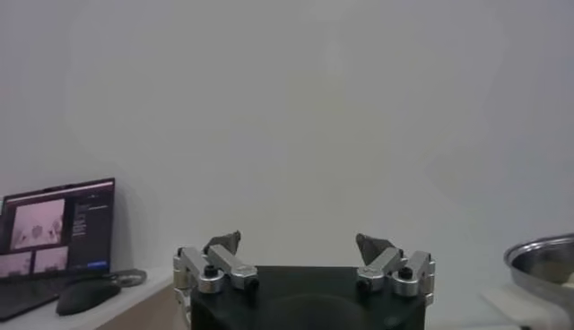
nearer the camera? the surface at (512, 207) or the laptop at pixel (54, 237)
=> the surface at (512, 207)
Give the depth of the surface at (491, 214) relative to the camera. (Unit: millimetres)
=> 635 millimetres
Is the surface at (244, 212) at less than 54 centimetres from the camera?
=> no
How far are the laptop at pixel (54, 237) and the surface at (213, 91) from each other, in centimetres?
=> 55.8 centimetres
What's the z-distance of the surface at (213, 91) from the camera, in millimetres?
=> 753 millimetres
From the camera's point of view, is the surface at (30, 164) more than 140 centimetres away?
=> no
